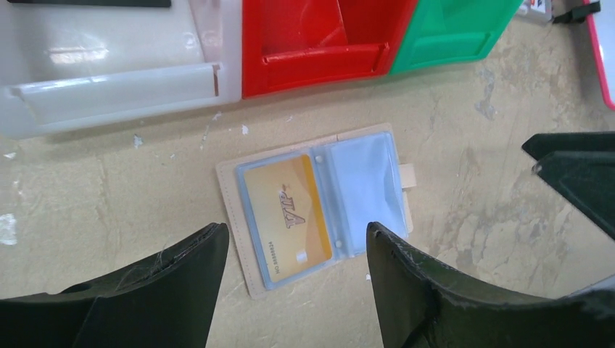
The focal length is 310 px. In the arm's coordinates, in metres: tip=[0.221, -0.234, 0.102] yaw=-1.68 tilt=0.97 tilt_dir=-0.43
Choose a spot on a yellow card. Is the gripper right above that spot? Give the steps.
Yellow card: at (281, 183)
Spot straight below the gripper: (249, 217)
Offset right in the picture ≈ 0.024 m
Offset up in the picture ≈ 0.027 m
Picture right, in the arm's axes = (cos(yaw), sin(yaw)) = (cos(-1.68), sin(-1.68)) = (-0.109, -0.994)
Picture up, in the arm's axes = (-sin(yaw), cos(yaw)) = (0.994, -0.109)
Move = offset right × picture right + offset up × picture up = 0.024 × (-0.109, -0.994) + 0.027 × (0.994, -0.109) = (0.024, -0.027) m
New position = tip + move = (0.221, -0.234) + (0.024, -0.027) = (0.245, -0.261) m
Distance to move = √(0.024² + (-0.027)²) = 0.036 m
Lined up (within 0.02 m)? 0.036 ≥ 0.02, so no
